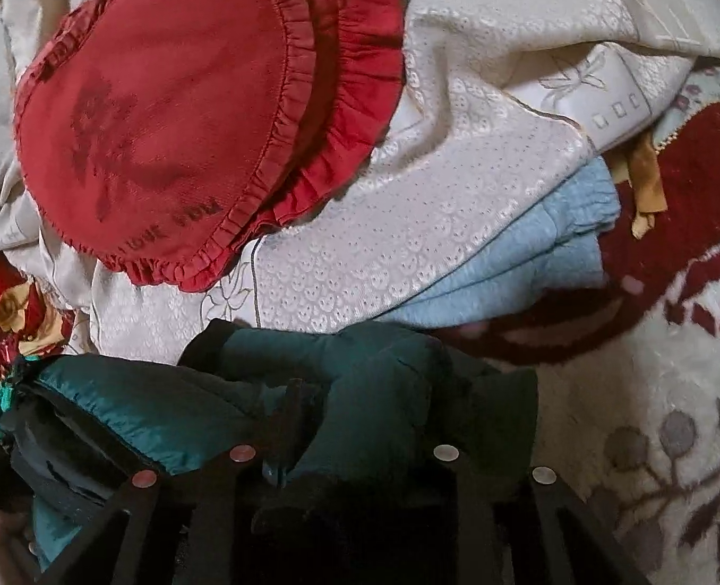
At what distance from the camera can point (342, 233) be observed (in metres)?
0.236

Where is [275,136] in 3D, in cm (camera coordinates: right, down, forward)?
(-6.0, -11.6, 21.6)

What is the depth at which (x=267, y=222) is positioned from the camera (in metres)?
0.262

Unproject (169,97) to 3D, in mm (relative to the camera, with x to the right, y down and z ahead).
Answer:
(-134, -144, 177)

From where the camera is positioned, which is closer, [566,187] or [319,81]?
[566,187]

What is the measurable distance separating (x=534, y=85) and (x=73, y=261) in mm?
577

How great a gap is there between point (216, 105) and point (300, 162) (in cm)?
8.3

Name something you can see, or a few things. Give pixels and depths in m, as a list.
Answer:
- folded light blue cloth (520, 271): 0.173 m

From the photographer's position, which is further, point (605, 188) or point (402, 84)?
point (402, 84)

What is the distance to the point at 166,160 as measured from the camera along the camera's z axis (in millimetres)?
206

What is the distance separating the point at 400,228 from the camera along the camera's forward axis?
213mm

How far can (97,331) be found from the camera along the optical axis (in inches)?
14.37

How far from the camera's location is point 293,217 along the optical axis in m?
0.258

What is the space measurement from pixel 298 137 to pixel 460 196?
0.127 metres

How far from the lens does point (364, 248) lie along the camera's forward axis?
22.0 centimetres

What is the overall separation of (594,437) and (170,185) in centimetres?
31.7

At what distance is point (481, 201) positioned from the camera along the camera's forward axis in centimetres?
18.3

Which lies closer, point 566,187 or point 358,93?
point 566,187
